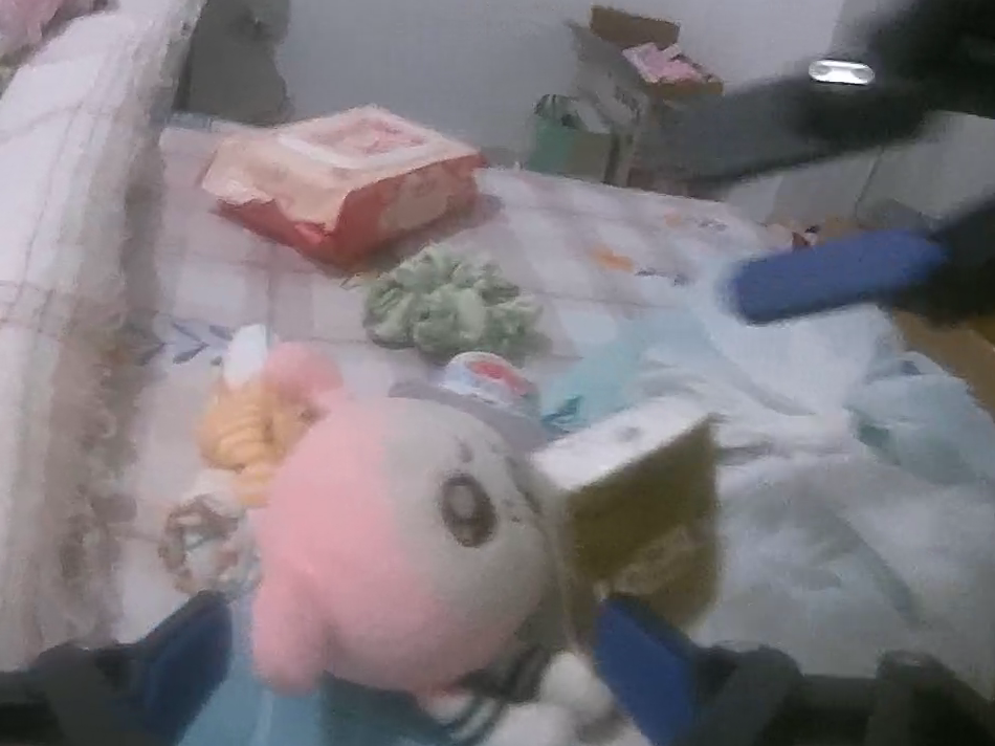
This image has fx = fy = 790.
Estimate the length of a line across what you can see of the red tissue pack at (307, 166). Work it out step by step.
Real size ≈ 15.0 cm
Edge pixels: (232, 135), (440, 221)
Size in pixels = √((440 - 232)² + (221 - 135)²) = 225 px
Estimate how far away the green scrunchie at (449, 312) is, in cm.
42.5
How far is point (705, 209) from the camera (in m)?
0.695
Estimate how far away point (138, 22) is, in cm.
72.6
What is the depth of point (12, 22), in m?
0.602
